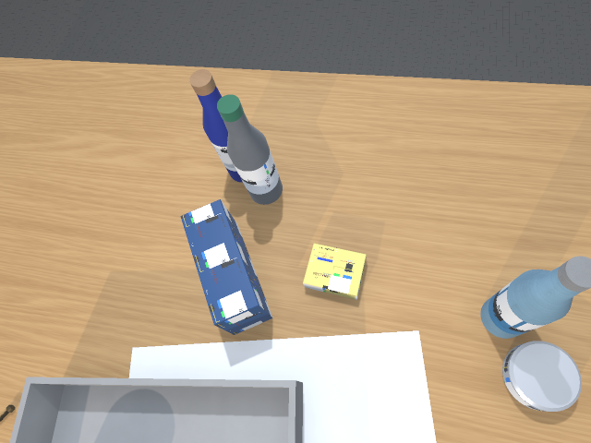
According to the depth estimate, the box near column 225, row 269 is 22.4 inches from the camera.
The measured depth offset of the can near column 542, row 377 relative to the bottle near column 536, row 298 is 3.3 inches.
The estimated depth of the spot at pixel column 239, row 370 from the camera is 23.9 inches.
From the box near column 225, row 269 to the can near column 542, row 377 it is 17.1 inches.
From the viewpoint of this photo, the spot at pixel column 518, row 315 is 18.5 inches away.
